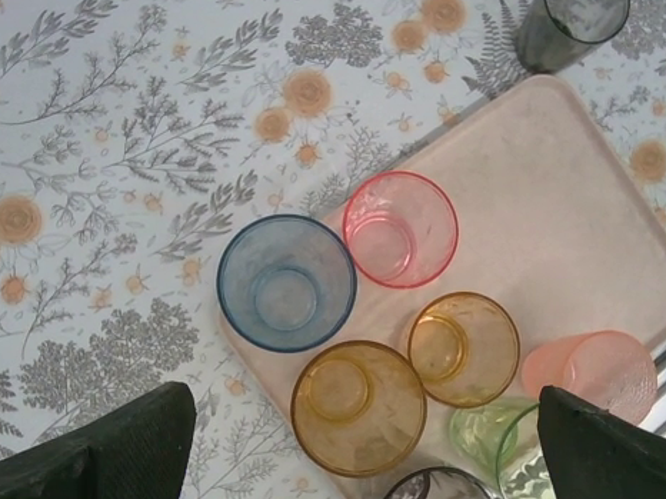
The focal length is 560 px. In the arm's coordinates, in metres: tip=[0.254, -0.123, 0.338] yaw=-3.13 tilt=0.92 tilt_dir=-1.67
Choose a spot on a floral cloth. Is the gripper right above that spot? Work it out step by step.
Floral cloth: pixel (105, 127)
Going straight down, the gripper lands at: (324, 371)
Error right in the image ~ -0.174 m
Error up in the image ~ 0.197 m
Image right, in the arm's axes = (cos(yaw), sin(yaw)) = (cos(-3.13), sin(-3.13)) = (-1.000, -0.012)
Image up, in the arm's axes = (-sin(yaw), cos(yaw)) = (0.012, -1.000)
Move = error right * image right + error up * image up = -0.174 * (-1.000, -0.012) + 0.197 * (0.012, -1.000) = (0.176, -0.195) m
Target = tip + move = (0.254, -0.123) + (0.176, -0.195) = (0.430, -0.318) m
Distance to move = sqrt(0.176**2 + (-0.195)**2) = 0.263 m
Lined up (within 0.02 m)? 0.263 >= 0.02, so no
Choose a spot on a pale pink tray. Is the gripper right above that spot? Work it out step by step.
Pale pink tray: pixel (562, 239)
Going straight down, the gripper lands at: (324, 371)
Error right in the image ~ 0.224 m
Error up in the image ~ 0.114 m
Image right, in the arm's axes = (cos(yaw), sin(yaw)) = (cos(-3.13), sin(-3.13)) = (-1.000, -0.012)
Image up, in the arm's axes = (-sin(yaw), cos(yaw)) = (0.012, -1.000)
Move = error right * image right + error up * image up = 0.224 * (-1.000, -0.012) + 0.114 * (0.012, -1.000) = (-0.223, -0.117) m
Target = tip + move = (0.254, -0.123) + (-0.223, -0.117) = (0.031, -0.240) m
Distance to move = sqrt((-0.223)**2 + (-0.117)**2) = 0.252 m
Lined up (within 0.02 m)? 0.252 >= 0.02, so no
